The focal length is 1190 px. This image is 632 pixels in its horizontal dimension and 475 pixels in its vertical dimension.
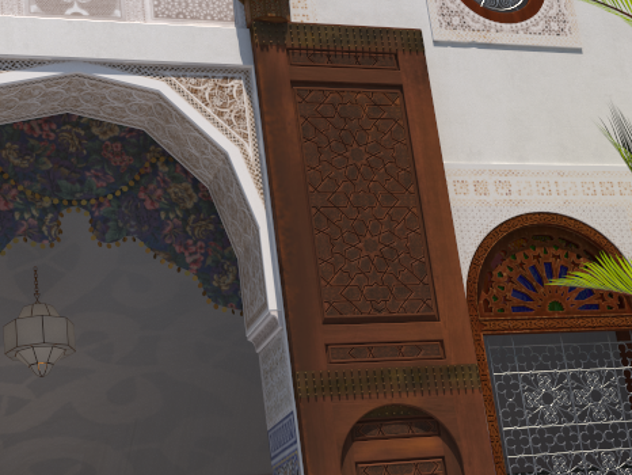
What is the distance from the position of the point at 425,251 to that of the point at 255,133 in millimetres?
633

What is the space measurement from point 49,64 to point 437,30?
1.30 meters

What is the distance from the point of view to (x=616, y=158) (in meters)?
4.08

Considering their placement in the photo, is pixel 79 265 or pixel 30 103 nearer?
pixel 30 103

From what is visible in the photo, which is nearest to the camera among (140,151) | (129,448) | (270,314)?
(270,314)

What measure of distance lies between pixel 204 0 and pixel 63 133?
61 centimetres

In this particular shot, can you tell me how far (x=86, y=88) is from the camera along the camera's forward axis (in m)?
3.65

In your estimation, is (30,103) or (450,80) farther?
(450,80)

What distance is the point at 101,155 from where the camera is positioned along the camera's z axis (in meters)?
3.78

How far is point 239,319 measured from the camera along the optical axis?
19.5 ft

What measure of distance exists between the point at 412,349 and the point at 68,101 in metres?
1.32

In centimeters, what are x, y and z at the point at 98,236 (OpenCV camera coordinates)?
(-68, 0, 369)

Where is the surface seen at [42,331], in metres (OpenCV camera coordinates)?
(-1.06, 0.37, 4.58)

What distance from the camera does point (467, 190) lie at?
3.84 meters

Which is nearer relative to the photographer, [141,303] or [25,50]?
[25,50]

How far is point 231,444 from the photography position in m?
5.68

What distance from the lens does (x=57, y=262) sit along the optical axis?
5.75 m

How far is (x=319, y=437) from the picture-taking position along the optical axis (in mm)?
3307

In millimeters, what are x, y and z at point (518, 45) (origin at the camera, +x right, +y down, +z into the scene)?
(692, -652, 4126)

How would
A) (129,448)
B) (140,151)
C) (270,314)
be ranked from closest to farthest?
1. (270,314)
2. (140,151)
3. (129,448)

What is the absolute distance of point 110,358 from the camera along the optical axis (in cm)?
565

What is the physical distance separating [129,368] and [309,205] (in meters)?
2.38

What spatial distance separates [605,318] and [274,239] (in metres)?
1.12
